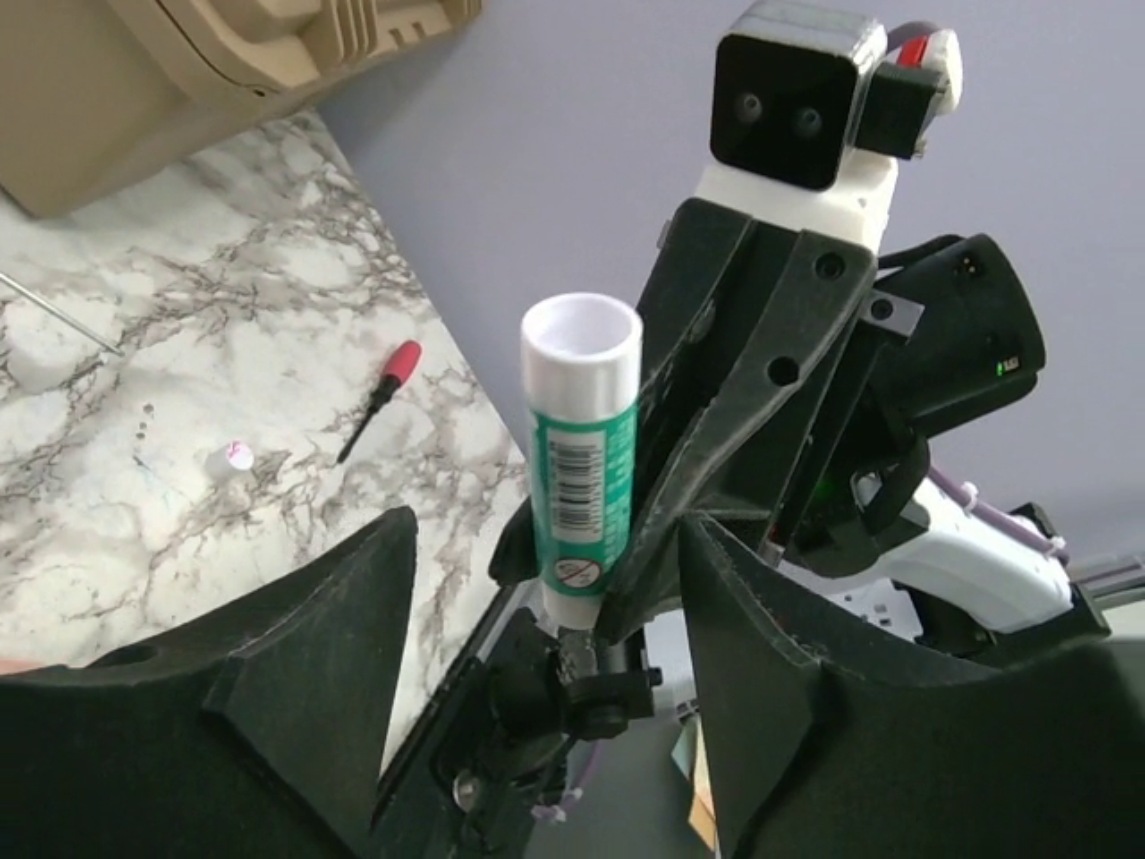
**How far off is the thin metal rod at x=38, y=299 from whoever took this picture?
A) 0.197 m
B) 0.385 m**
B) 0.385 m

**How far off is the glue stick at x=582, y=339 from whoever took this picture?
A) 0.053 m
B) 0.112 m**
B) 0.112 m

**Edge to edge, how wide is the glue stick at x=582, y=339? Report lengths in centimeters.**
1.9 cm

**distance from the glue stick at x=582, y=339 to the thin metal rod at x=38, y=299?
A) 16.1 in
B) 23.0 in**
A) 16.1 in

